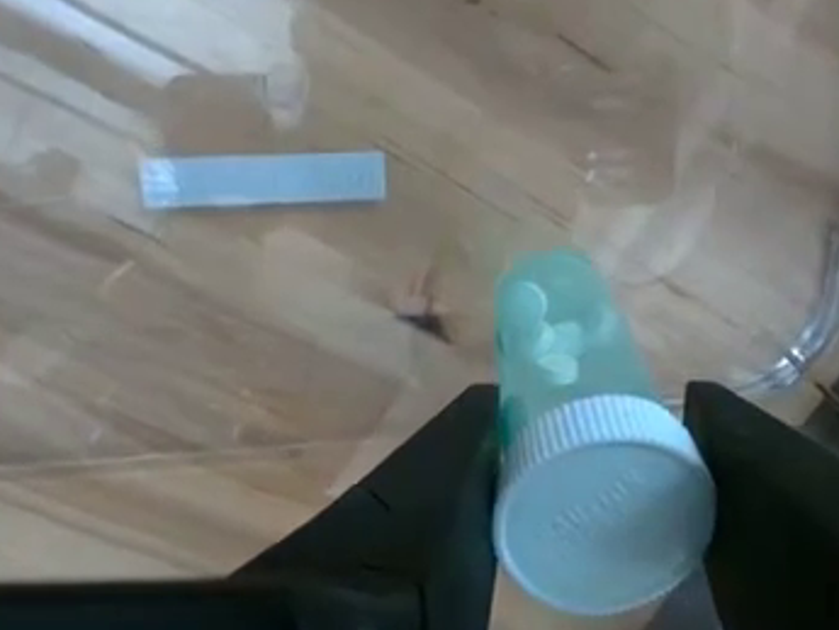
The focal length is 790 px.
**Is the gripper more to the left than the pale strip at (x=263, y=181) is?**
No.

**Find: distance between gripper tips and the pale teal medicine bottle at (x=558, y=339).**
1.2 cm in a straight line.

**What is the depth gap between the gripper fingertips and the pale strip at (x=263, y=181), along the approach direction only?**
I'd say 4.9 cm.

